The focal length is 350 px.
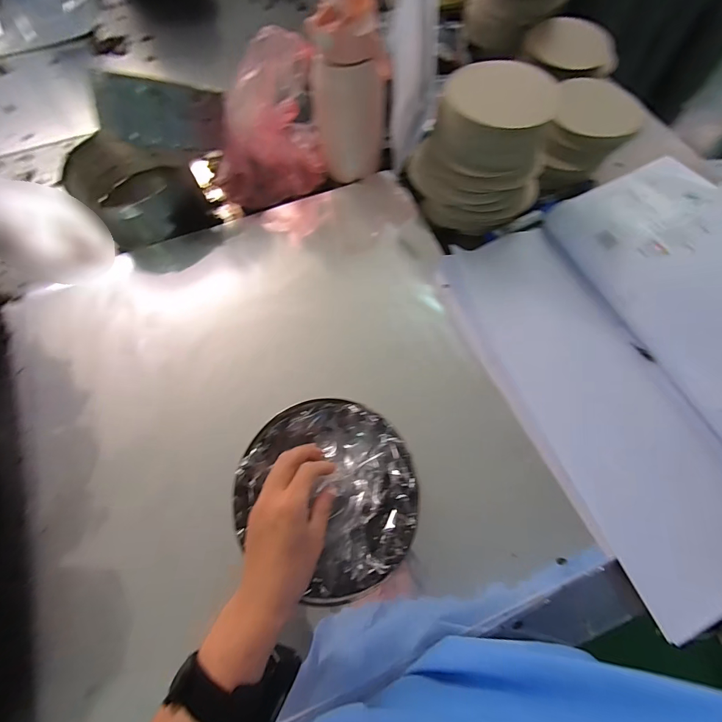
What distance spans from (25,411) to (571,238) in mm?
751

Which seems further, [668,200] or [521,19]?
[521,19]

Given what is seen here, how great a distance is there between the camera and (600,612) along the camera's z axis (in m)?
0.358

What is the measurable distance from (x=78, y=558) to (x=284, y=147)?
23.44 inches

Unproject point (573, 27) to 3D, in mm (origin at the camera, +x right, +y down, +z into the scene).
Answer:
(370, -581, 612)

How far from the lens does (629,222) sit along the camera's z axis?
18.30 inches

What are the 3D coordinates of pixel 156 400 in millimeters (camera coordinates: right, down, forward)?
(-255, 49, 438)

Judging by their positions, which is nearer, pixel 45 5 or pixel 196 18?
pixel 45 5

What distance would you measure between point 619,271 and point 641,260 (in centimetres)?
2.5

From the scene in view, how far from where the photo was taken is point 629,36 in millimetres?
1055

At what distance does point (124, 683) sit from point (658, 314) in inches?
28.38

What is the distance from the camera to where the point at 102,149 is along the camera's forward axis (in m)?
0.563

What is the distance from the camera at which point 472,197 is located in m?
0.479

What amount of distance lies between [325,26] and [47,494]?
634mm

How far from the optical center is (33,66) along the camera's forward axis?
2.393 feet

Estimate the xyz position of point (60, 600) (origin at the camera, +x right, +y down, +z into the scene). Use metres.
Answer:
(-0.307, 0.246, 0.360)

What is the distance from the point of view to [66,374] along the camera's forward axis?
1.492ft

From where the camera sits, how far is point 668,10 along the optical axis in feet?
3.352

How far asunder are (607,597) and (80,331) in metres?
0.708

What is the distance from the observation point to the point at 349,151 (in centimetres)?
55.9

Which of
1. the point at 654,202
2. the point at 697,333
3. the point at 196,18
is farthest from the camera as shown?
the point at 196,18

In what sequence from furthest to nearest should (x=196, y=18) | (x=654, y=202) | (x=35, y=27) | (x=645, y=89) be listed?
(x=645, y=89) → (x=196, y=18) → (x=35, y=27) → (x=654, y=202)

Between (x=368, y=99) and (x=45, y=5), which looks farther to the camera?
(x=45, y=5)
